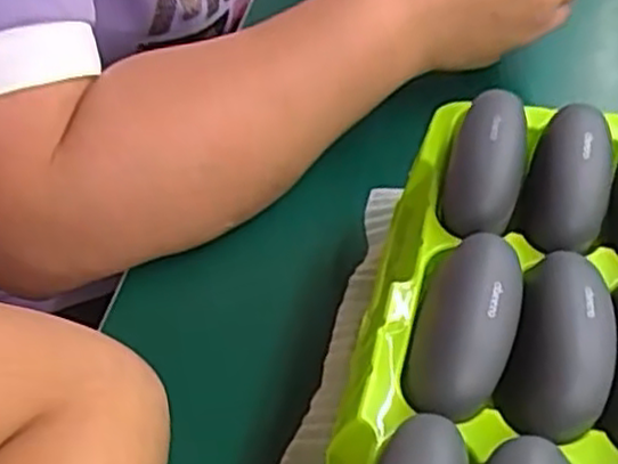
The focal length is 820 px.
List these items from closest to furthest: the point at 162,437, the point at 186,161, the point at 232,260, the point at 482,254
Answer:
the point at 482,254, the point at 162,437, the point at 186,161, the point at 232,260

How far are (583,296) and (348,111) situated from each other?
7.95 inches

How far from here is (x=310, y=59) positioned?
1.339 feet

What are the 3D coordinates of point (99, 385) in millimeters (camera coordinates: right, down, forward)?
(-74, 54, 282)

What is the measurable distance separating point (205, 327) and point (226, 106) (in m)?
0.12

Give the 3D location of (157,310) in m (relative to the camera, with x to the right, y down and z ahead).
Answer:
(-0.077, 0.040, 0.409)

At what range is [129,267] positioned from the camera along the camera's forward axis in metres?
0.39

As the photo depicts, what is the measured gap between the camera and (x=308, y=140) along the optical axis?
0.42 meters

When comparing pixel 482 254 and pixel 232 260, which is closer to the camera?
pixel 482 254

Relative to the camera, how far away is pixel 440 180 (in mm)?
310

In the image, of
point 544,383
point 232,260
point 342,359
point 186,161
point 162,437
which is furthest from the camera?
point 232,260

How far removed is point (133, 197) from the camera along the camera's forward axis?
1.178 ft

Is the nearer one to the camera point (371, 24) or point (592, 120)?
point (592, 120)

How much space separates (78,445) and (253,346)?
174 mm

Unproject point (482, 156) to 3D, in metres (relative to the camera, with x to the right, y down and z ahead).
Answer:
(0.061, -0.026, 0.295)

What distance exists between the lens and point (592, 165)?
11.47 inches

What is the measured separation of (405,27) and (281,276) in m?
0.14

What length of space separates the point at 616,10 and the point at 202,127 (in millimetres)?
325

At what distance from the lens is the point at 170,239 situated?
0.39 meters

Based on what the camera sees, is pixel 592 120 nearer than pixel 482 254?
No

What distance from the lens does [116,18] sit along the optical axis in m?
0.47

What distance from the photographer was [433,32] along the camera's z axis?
0.43 metres

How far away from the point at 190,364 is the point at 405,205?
6.34 inches
